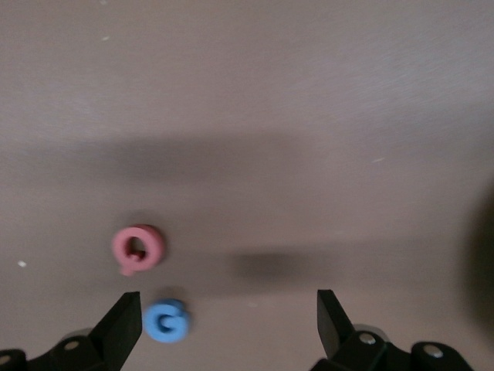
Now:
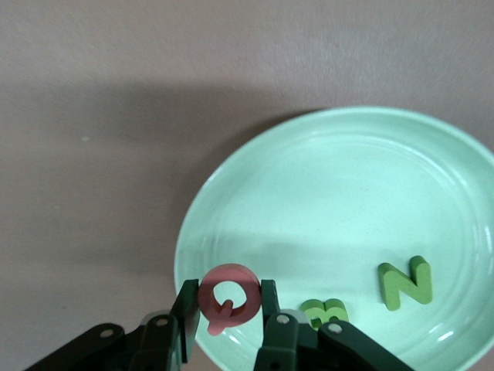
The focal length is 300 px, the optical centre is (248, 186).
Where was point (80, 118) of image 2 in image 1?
[375, 141]
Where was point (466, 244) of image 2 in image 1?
out of view
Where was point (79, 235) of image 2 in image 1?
[360, 258]
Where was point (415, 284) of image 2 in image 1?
out of view
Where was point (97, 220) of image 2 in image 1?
[382, 240]
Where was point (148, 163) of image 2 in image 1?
[441, 176]
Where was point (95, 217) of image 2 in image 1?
[380, 237]
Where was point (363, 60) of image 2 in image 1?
out of view
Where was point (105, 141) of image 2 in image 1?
[399, 160]
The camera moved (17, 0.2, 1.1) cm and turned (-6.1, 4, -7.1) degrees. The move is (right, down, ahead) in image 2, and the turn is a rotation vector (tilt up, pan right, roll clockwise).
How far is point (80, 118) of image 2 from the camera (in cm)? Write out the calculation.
Same point in image 1: (375, 141)
Lens distortion: small
With the camera's turn undone = (375, 141) rotated by (6.1, -4, 7.1) degrees = (360, 124)
Parallax in x = 360 - 80 = 280 px
Pixels from centre = 360 - 248 = 112 px
Depth = (focal length · move right - pixels from centre · move ahead) / parallax = (300 · 17 - 112 · 1.1) / 280 = (5100 - 123.2) / 280 = 4976.8 / 280 = 17.8 cm
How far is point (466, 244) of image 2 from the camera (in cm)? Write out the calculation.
Same point in image 1: out of view, so can't triangulate
Depth by eye ≈ 18.0 cm
